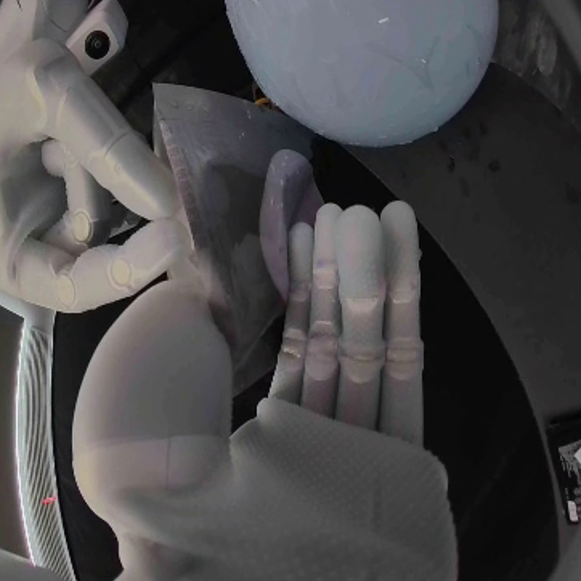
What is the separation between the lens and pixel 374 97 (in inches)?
3.38

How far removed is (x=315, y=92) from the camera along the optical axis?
95 millimetres

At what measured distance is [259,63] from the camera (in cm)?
9.5

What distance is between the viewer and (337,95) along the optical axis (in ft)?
0.301

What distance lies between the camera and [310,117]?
113 millimetres

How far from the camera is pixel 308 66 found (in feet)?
0.272

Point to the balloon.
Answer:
[358,18]

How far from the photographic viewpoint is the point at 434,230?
0.828ft

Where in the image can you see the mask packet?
[209, 186]
